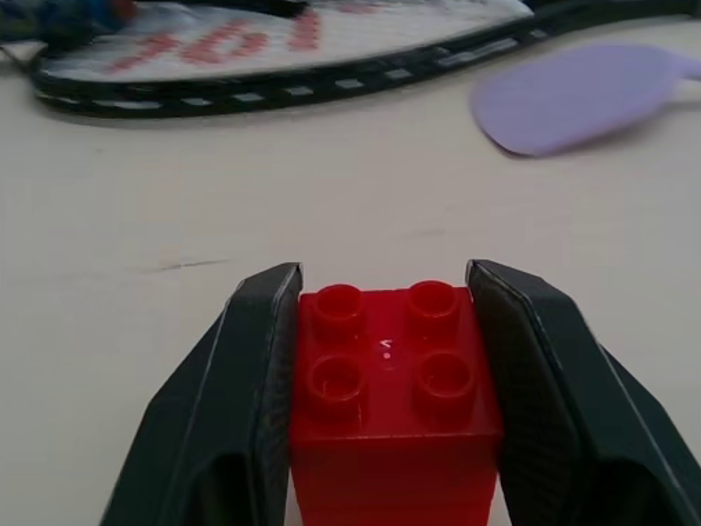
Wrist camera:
The spot at pixel (529, 8) or the red cube at (392, 423), which one's closer?
(a) the spot at pixel (529, 8)
(b) the red cube at (392, 423)

(b) the red cube at (392, 423)

nearer the camera? the spot at pixel (530, 327) or the spot at pixel (309, 76)
(a) the spot at pixel (309, 76)
(b) the spot at pixel (530, 327)

(b) the spot at pixel (530, 327)

Verify: the spot at pixel (289, 370) has smaller depth from the camera than the spot at pixel (382, 7).
(a) No
(b) Yes

(b) Yes

how far between the spot at pixel (382, 7) and the red cube at (392, 423)
(a) 481 millimetres
(b) 254 millimetres

(a) 481 millimetres

distance camera the spot at pixel (494, 60)
(a) 355 millimetres
(b) 203 millimetres

(a) 355 millimetres

